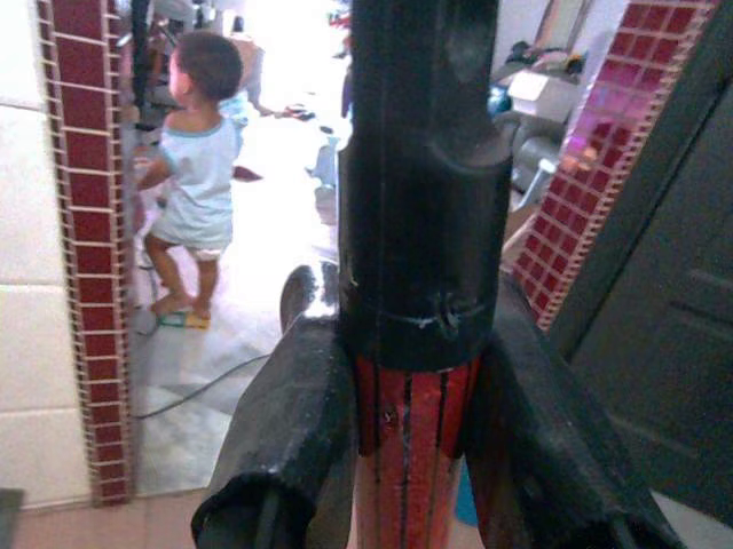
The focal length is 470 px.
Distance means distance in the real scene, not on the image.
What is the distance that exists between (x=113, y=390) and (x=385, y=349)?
0.772 meters

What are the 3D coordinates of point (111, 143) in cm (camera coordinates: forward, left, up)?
(53.2, 30.1, 14.8)

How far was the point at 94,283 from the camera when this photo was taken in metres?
0.610

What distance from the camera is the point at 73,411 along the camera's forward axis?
69.6cm

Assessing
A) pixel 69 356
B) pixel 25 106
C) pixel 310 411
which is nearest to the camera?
pixel 310 411

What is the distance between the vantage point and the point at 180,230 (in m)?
1.156

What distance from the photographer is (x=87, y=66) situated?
47.6cm

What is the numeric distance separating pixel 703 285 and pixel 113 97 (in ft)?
3.478

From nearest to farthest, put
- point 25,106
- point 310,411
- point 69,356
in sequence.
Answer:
point 310,411
point 25,106
point 69,356

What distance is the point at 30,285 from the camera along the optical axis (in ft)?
1.937

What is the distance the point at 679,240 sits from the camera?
91.6 cm

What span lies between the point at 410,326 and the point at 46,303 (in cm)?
69.8

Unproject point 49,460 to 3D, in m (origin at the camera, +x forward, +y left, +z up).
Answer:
(0.741, 0.520, -0.304)

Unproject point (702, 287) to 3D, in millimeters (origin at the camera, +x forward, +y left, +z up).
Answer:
(934, -664, -32)

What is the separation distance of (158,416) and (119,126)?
0.706m

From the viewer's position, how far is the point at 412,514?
0.083 meters

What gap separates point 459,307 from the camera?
61 millimetres

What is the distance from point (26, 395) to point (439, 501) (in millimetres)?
787

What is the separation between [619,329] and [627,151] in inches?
15.43

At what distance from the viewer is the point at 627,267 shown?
971mm

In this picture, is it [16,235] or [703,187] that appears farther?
[703,187]

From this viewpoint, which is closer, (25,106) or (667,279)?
(25,106)

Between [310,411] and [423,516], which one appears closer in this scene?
[310,411]
